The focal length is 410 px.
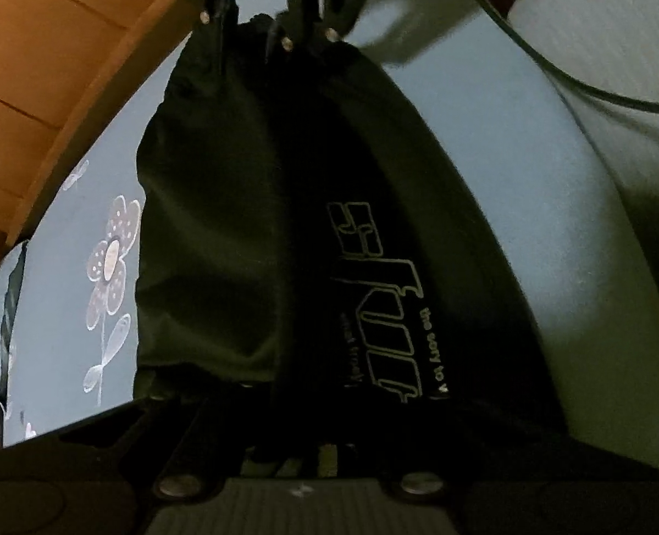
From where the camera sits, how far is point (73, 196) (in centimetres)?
59.1

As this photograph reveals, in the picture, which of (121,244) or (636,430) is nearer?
(636,430)

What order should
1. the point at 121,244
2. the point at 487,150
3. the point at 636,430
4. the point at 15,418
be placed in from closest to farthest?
1. the point at 636,430
2. the point at 487,150
3. the point at 121,244
4. the point at 15,418

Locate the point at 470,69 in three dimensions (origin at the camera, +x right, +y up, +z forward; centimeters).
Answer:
(7.2, 9.9, 18.1)

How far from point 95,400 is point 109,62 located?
45.0 cm

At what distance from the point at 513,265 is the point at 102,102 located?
2.019 ft

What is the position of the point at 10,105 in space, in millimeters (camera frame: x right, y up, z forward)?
(-537, 279, 502)

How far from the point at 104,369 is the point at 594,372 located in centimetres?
37.9

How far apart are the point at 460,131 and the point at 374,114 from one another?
4.4 cm

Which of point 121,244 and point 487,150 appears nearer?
point 487,150

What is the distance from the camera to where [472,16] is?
0.187 metres

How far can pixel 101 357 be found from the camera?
347 mm

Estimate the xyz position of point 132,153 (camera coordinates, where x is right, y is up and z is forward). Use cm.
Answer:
(-23.4, 13.8, 44.0)

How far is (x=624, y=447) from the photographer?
10.4 cm

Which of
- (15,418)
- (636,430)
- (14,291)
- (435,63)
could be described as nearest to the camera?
(636,430)

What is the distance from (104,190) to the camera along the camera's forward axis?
1.569 ft

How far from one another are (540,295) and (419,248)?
53 millimetres

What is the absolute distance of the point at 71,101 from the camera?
0.529 meters

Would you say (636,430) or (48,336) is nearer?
(636,430)

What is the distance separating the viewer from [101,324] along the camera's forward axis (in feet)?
1.207

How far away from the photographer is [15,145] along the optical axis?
579 mm

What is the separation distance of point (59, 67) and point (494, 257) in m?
0.641

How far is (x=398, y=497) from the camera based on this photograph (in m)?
0.056
